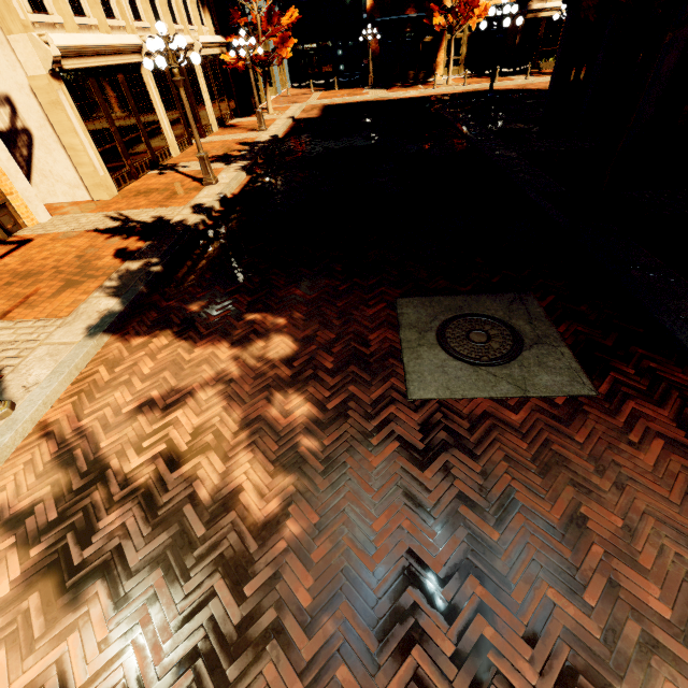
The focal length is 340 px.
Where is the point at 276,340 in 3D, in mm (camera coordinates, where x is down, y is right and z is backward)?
(-54, -962, -4926)

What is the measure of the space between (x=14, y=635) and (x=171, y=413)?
6.80 feet

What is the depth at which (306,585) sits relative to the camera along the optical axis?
2660 mm

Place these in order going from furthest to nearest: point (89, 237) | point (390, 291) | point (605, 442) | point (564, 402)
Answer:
1. point (89, 237)
2. point (390, 291)
3. point (564, 402)
4. point (605, 442)

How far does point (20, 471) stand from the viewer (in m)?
3.65

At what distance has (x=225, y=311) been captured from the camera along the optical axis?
560 cm

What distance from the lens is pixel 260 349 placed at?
480 cm

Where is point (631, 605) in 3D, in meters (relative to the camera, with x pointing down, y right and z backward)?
(1.83, 2.01, -2.41)

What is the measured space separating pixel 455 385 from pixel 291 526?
2.31 metres

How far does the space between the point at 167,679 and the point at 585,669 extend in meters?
2.75

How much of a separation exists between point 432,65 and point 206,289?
102 ft

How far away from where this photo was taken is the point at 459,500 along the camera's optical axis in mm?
3043

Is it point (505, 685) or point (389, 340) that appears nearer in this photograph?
point (505, 685)

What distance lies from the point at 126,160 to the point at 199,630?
13528mm

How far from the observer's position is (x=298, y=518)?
304 cm

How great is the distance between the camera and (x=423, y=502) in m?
3.06

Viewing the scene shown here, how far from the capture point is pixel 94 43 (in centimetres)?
973

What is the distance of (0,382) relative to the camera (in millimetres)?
4543

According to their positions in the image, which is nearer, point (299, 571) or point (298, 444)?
point (299, 571)

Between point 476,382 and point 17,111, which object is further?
point 17,111

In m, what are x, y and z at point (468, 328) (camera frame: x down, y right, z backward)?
(-0.22, 1.71, -4.75)

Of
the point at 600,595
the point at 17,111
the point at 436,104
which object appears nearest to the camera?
the point at 600,595

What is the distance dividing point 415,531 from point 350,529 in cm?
54
